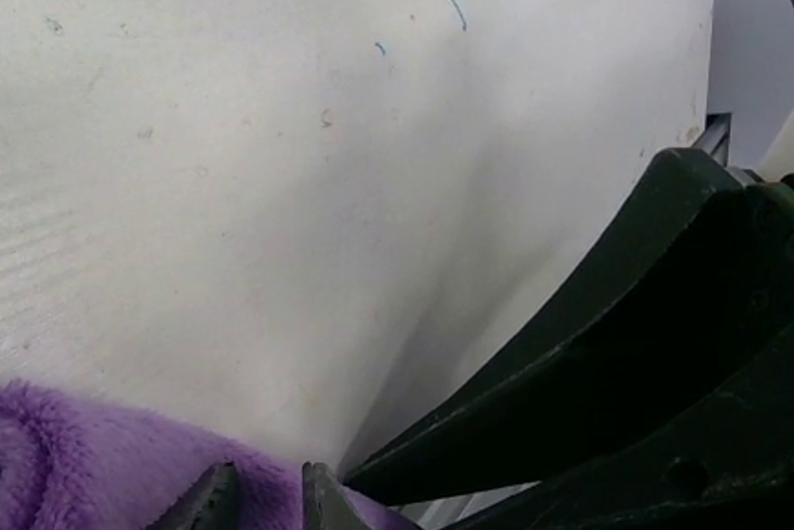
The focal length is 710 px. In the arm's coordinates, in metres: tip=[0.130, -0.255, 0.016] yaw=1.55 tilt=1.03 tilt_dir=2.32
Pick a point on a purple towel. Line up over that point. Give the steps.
Purple towel: pixel (37, 481)
Where the gripper would land: (247, 466)
Error right in the picture ≈ -0.051 m
Error up in the picture ≈ 0.014 m (measured in the arm's xy plane; from this camera angle, the point appears below the landing spot)
Picture right, in the arm's axes = (cos(yaw), sin(yaw)) = (cos(1.55), sin(1.55)) = (0.021, 1.000)
Picture up, in the arm's axes = (-sin(yaw), cos(yaw)) = (-1.000, 0.021)
Move = error right * picture right + error up * picture up = -0.051 * (0.021, 1.000) + 0.014 * (-1.000, 0.021) = (-0.015, -0.051) m
New position = tip + move = (0.130, -0.255) + (-0.015, -0.051) = (0.115, -0.306) m
Distance to move = sqrt((-0.015)^2 + (-0.051)^2) = 0.053 m
Lined up already (within 0.02 m)? 0.053 >= 0.02, so no
